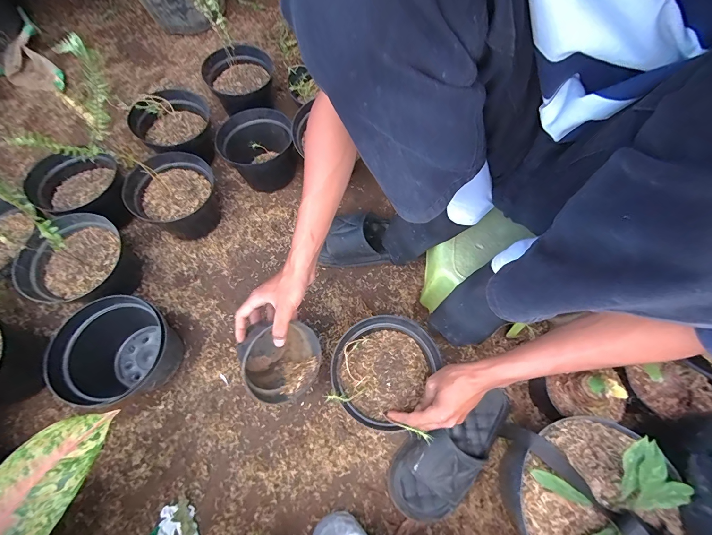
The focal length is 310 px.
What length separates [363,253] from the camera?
0.66 metres

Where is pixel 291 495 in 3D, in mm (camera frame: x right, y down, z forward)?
(-112, 391, 541)

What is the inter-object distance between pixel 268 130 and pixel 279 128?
0.03 meters

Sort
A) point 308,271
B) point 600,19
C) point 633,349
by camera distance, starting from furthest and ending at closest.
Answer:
point 308,271, point 633,349, point 600,19

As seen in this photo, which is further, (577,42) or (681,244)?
(577,42)

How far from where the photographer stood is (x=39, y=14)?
3.124ft

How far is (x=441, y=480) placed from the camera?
0.50 metres

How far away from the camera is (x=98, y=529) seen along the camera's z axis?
519mm

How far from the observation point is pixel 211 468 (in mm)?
554

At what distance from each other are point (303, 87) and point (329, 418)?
29.97 inches

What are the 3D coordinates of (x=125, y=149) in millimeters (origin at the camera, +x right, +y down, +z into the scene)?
(-596, -306, 815)

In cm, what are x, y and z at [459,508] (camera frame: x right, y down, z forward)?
(17.6, 41.0, 53.5)

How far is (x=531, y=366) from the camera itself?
1.286 ft

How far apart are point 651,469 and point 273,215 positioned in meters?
0.75

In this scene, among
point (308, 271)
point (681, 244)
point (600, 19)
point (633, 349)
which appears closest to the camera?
point (681, 244)

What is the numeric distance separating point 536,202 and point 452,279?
0.18 metres

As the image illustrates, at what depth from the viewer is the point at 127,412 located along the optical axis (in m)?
0.59

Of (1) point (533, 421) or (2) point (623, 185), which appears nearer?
(2) point (623, 185)

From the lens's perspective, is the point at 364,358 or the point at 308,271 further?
the point at 364,358

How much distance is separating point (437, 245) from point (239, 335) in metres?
0.36

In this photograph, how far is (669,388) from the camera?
0.48 meters

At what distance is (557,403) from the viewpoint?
19.53 inches

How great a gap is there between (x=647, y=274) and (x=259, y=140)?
0.81 meters
